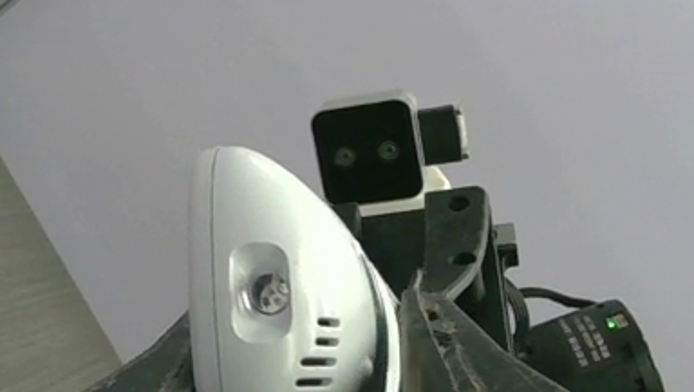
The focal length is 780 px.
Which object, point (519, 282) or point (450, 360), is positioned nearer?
point (450, 360)

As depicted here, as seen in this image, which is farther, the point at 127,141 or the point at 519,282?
the point at 127,141

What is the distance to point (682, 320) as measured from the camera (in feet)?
2.477

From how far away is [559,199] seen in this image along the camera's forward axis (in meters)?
0.778

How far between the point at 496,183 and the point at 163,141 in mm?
366

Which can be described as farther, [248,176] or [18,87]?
[18,87]

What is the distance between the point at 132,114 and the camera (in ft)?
2.876

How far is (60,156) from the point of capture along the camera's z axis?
0.898 m

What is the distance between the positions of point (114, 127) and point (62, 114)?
0.224 feet

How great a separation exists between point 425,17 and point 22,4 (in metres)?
0.471

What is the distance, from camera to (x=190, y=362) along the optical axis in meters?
0.104

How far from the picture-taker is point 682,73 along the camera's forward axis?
2.460 ft

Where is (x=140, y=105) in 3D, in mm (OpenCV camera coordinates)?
(-231, -101, 875)

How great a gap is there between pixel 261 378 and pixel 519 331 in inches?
9.58

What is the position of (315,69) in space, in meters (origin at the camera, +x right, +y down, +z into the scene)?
(-0.033, -0.133, 0.829)

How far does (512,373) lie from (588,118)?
71.2cm

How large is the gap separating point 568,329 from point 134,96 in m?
0.661

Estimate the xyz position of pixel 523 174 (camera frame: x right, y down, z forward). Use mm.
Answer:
(177, -21, 785)

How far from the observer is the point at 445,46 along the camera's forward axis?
799 millimetres

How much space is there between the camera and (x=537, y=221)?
78.3cm

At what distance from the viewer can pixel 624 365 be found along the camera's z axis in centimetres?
31.7

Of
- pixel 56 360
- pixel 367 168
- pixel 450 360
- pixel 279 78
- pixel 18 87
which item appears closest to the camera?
pixel 450 360

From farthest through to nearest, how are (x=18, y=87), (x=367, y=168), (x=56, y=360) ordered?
(x=18, y=87) > (x=56, y=360) > (x=367, y=168)
